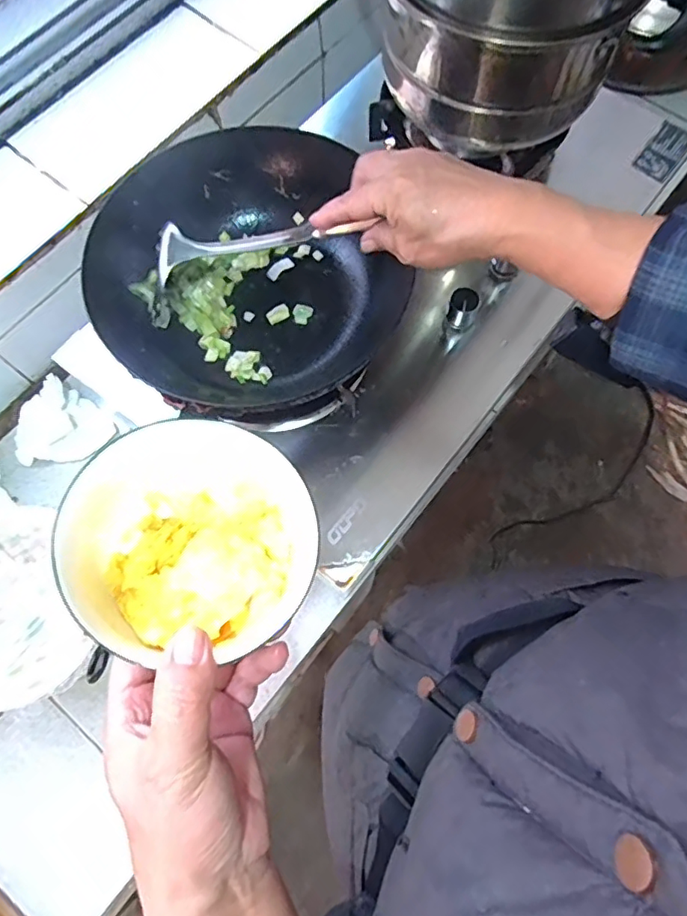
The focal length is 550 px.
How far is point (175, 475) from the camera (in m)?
0.271
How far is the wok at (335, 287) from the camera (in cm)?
54.2
